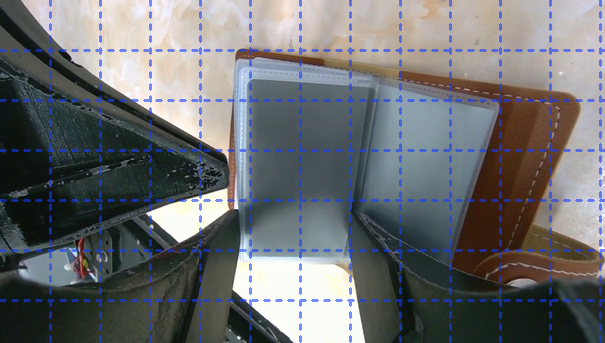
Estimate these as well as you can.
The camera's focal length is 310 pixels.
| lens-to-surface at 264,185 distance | 0.138 m |
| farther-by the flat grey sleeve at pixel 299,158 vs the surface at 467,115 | 0.032 m |
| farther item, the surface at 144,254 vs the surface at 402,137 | the surface at 144,254 |
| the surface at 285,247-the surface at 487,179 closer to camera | the surface at 487,179 |
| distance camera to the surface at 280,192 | 0.140 m |
